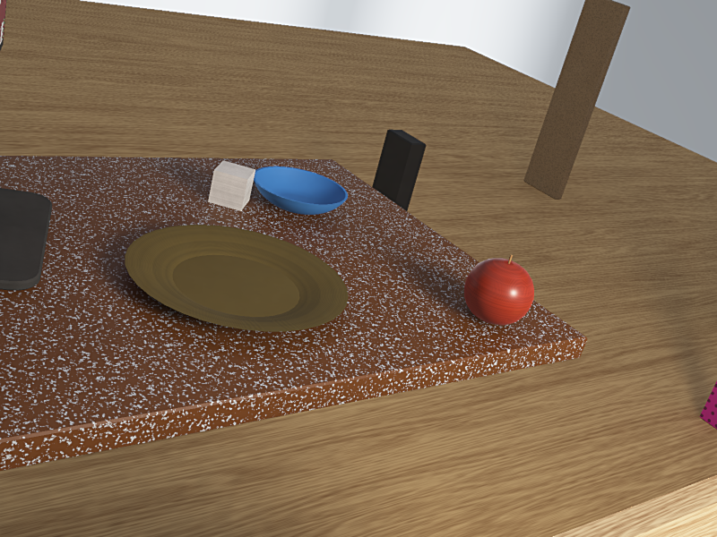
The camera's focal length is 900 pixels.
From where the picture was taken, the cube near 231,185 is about 114 centimetres away.
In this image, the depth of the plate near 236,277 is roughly 97 centimetres.
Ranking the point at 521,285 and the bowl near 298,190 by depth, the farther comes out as the bowl near 298,190.
